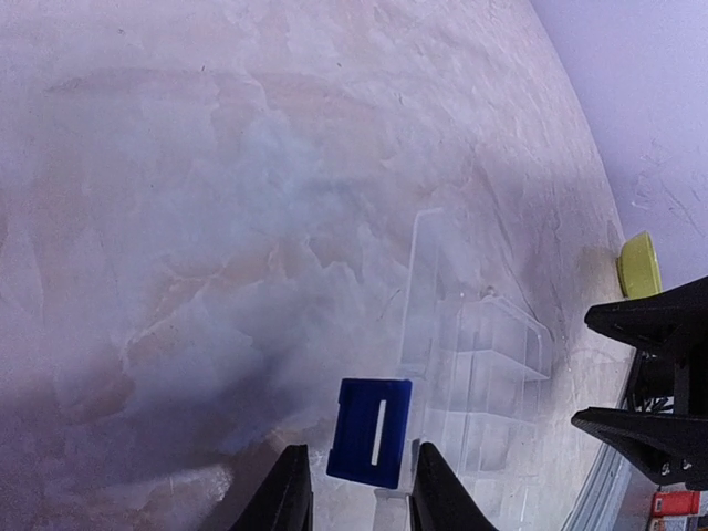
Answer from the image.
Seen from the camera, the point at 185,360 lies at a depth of 3.5 in.
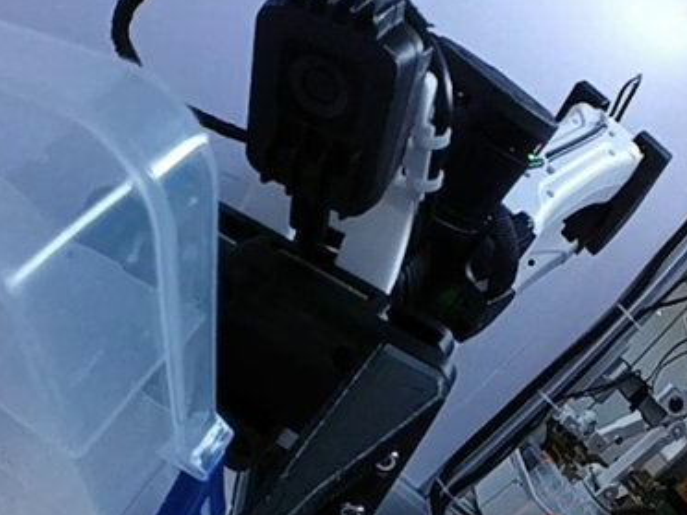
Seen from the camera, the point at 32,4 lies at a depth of 25.9 in.
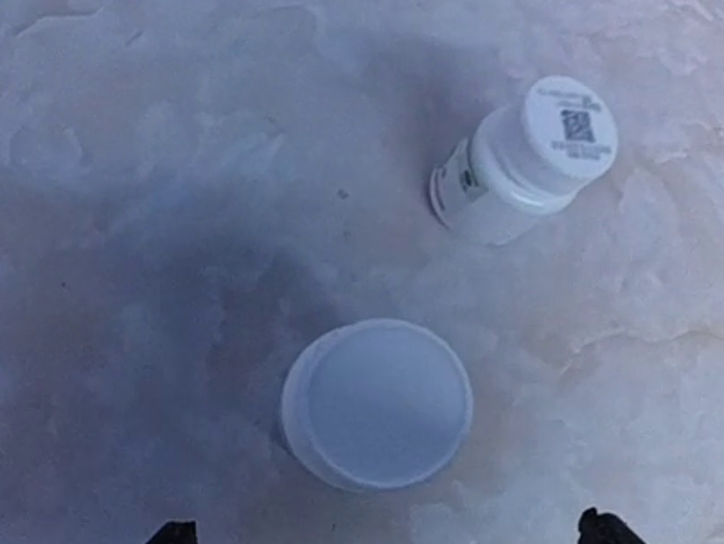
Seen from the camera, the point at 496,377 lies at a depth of 6.5 in.
